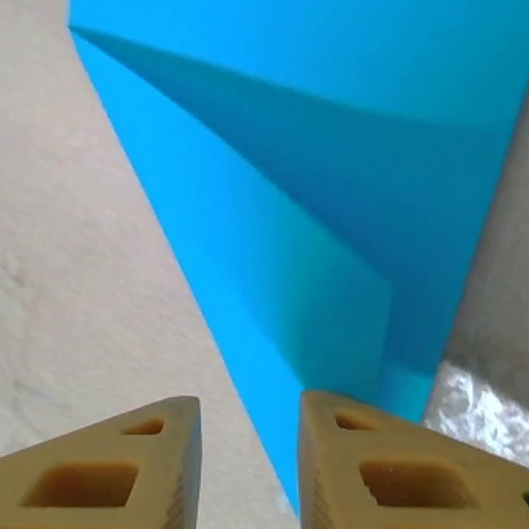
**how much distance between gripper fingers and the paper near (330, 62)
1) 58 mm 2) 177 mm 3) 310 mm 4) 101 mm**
1)

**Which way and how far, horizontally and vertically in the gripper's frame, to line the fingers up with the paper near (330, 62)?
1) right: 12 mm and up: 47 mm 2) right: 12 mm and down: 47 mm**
1)

